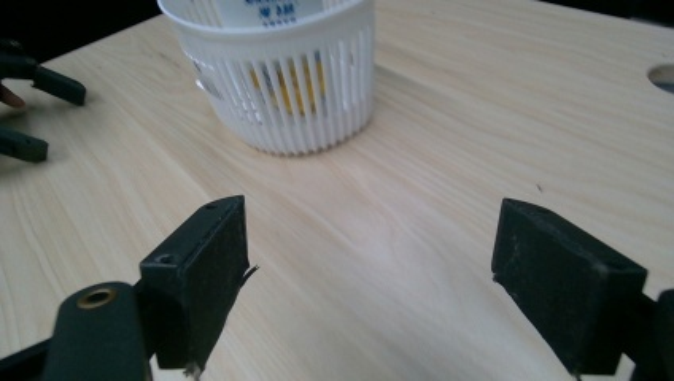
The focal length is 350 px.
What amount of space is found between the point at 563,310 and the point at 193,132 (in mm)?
295

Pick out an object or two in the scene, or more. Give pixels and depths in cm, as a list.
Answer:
- white basket [286, 111]: 22.9 cm

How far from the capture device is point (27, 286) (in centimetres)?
21.5

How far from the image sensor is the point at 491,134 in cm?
25.9

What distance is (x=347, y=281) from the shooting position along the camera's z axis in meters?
0.20

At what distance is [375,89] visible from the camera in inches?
12.27

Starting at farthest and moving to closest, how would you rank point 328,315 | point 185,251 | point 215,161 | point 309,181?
point 215,161 > point 309,181 > point 328,315 > point 185,251

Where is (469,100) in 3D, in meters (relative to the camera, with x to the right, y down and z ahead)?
(0.112, -0.076, 0.288)

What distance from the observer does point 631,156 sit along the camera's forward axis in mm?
231

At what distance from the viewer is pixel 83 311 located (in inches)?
2.23

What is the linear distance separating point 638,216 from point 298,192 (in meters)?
0.21

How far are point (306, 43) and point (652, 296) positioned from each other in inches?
8.89

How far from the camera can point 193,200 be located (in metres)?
0.25

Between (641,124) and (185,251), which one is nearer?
(185,251)

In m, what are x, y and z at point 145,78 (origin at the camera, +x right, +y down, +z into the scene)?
(-0.205, -0.122, 0.370)

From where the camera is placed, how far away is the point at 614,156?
0.765 feet

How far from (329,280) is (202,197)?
0.380 ft

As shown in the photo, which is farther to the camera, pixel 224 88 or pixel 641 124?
pixel 641 124
